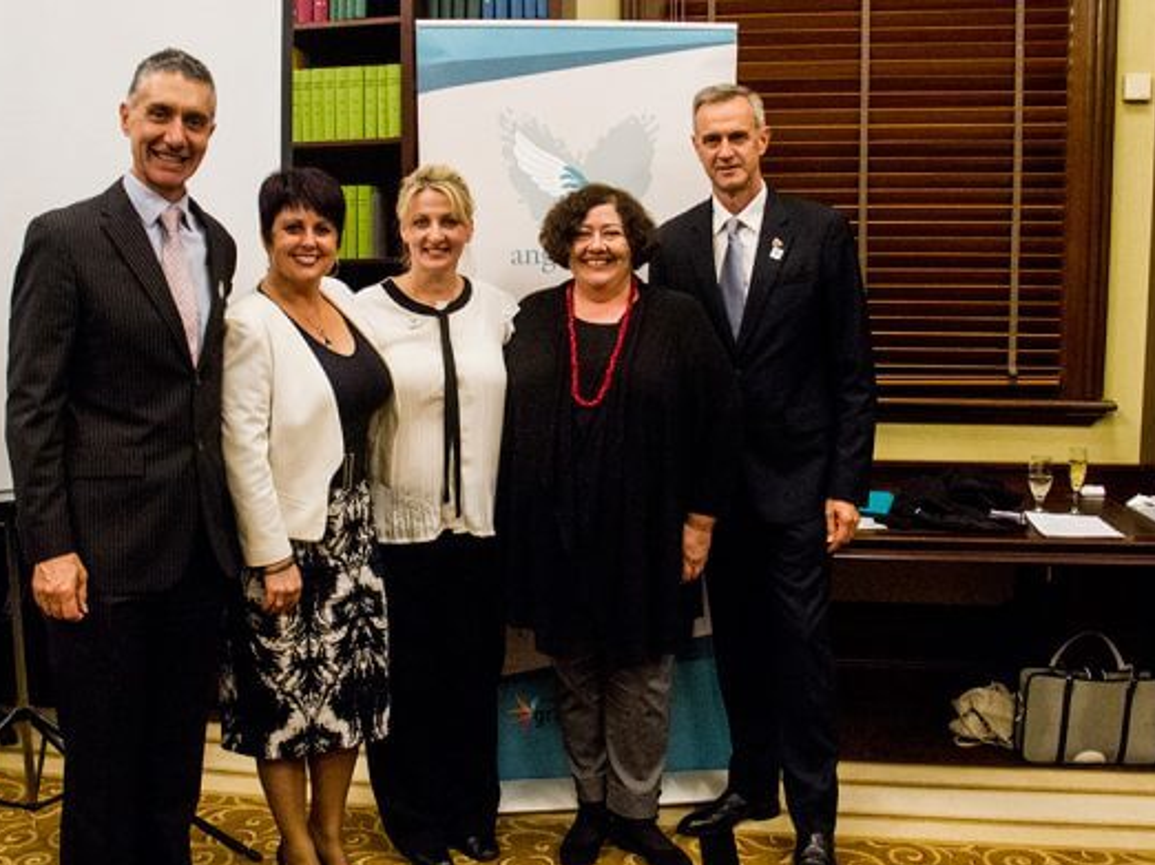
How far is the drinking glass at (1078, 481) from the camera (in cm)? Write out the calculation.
Edges: (1078, 450), (1078, 506)
True size: about 15.2 cm
Size in the image = 506 - 450 = 56 px
Focal length: about 1250 px
Distance from the camera = focal length * true size / size in the image = 1250 * 15.2 / 56 = 339.3 cm
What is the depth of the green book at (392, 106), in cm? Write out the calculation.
Edges: (391, 64), (391, 138)
True size: about 23.5 cm
Size in the image = 138 - 64 = 74 px
Distance from the camera = focal length * true size / size in the image = 1250 * 23.5 / 74 = 397.0 cm
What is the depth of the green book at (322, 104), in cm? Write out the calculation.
Edges: (323, 68), (322, 142)
True size: about 23.6 cm
Size in the image = sqrt((323 - 322)^2 + (142 - 68)^2) = 74 px
Distance from the camera = focal length * true size / size in the image = 1250 * 23.6 / 74 = 398.6 cm
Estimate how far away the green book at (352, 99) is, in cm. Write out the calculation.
Edges: (350, 67), (350, 140)
True size: about 23.5 cm
Size in the image = 140 - 67 = 73 px
Distance from the camera = focal length * true size / size in the image = 1250 * 23.5 / 73 = 402.4 cm
